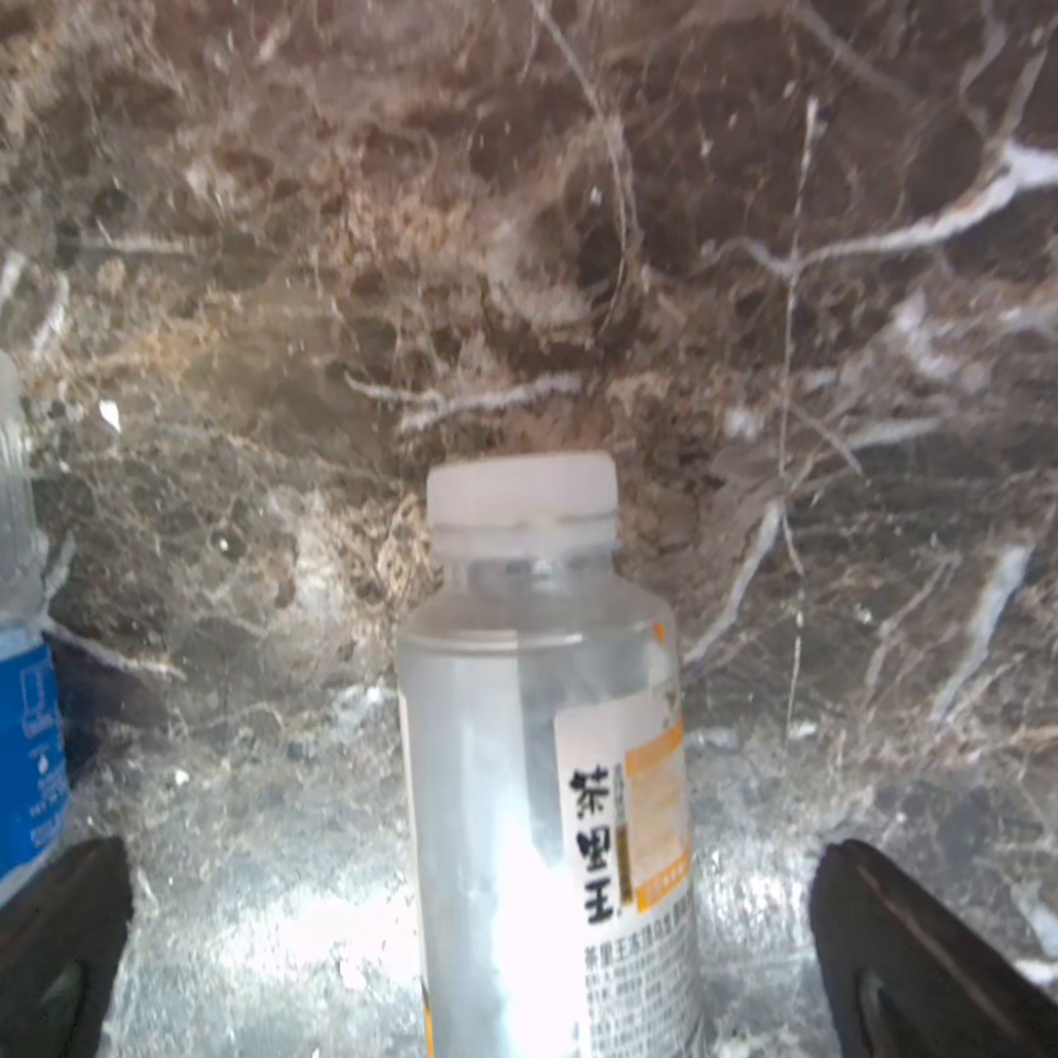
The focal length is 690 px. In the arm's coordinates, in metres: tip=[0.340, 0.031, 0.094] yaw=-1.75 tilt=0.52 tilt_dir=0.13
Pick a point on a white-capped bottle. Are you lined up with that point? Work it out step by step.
White-capped bottle: pixel (539, 662)
Going straight down, the gripper lands at: (499, 785)
Gap right in the image ≈ 0.006 m
Gap up in the image ≈ 0.020 m
Image right, in the arm's axes = (cos(yaw), sin(yaw)) = (cos(-1.75), sin(-1.75)) = (-0.178, -0.984)
Image up, in the arm's axes = (-sin(yaw), cos(yaw)) = (0.984, -0.178)
Move = gap right · image right + gap up · image up = 0.006 · (-0.178, -0.984) + 0.020 · (0.984, -0.178) = (0.019, -0.009) m
Goal = tip + move = (0.340, 0.031) + (0.019, -0.009) = (0.359, 0.022) m
Distance to move = √(0.019² + (-0.009)²) = 0.021 m
Lined up (within 0.02 m)? 0.021 ≥ 0.02, so no
